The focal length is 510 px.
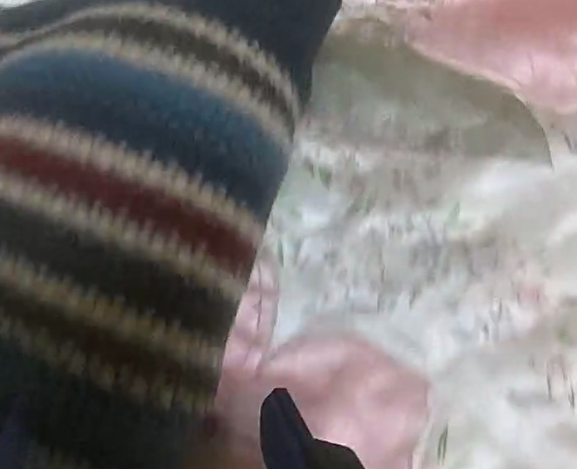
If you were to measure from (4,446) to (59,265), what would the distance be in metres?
0.06

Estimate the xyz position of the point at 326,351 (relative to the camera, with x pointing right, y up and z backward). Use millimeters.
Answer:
(15, -43, -187)

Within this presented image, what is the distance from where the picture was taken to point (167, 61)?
0.16m

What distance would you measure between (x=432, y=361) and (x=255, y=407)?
0.07 m

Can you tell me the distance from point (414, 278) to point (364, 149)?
56 millimetres

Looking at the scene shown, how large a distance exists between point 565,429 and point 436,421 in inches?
2.08

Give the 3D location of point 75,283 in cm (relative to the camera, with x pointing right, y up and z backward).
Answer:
(-6.0, -1.4, -13.4)

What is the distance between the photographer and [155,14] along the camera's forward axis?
0.541ft

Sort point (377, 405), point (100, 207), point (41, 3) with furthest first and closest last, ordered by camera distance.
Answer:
point (41, 3), point (377, 405), point (100, 207)

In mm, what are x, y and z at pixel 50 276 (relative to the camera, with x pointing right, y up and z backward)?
(-68, -12, -134)

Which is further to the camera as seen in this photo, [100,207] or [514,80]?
[514,80]

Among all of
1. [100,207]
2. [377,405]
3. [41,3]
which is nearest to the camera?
[100,207]

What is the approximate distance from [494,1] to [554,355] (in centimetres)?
16.2

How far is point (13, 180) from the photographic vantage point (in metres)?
0.15

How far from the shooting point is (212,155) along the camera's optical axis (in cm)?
15.3

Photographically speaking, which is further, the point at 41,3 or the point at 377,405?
the point at 41,3

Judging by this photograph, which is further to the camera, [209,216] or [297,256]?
[297,256]

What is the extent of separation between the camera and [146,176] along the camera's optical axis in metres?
0.15

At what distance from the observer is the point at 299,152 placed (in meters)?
0.21

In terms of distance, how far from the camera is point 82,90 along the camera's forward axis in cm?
15.7

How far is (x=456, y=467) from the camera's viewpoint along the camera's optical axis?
6.46 inches

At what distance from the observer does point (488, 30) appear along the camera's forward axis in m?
0.22

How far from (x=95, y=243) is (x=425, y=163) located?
0.13 metres
